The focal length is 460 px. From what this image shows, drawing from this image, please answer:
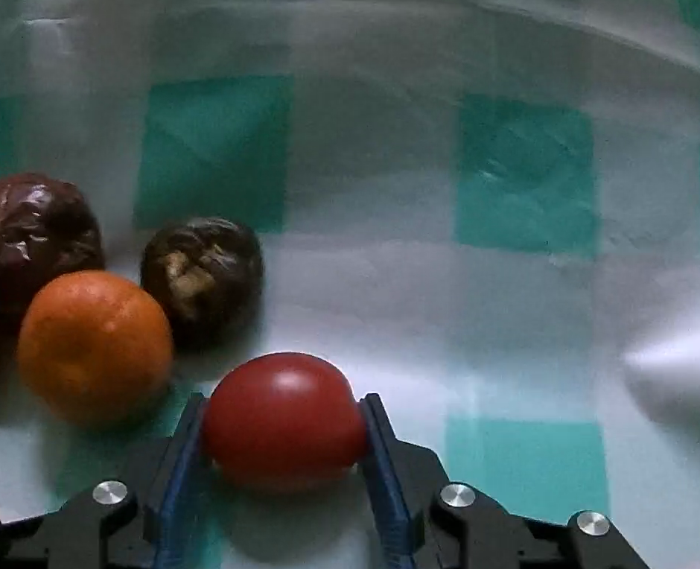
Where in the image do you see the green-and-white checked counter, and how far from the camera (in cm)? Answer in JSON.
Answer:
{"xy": [504, 262], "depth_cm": 15.1}

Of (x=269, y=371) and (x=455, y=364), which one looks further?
(x=455, y=364)

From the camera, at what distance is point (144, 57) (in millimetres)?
146

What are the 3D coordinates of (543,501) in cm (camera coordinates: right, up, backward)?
(6.0, -6.3, -11.7)

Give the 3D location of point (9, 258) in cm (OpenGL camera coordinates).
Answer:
(-10.2, 0.9, -11.0)

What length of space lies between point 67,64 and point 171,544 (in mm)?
177

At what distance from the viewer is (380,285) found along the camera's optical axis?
151mm

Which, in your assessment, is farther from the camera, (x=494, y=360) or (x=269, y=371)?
(x=494, y=360)

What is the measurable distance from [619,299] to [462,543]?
11.9 cm

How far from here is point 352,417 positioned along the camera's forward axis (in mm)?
106

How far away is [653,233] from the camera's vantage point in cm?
14.9

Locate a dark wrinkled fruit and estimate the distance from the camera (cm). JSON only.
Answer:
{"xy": [203, 271], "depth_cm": 13.1}

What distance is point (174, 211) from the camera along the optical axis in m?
0.155

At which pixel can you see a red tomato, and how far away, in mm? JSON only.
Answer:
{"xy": [282, 429], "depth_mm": 98}

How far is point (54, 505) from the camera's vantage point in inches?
4.08

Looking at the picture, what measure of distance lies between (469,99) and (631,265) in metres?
0.085

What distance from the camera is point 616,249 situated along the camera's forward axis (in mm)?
150

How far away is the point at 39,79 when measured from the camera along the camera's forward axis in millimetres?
144

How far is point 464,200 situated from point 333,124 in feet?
0.169

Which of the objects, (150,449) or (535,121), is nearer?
(150,449)
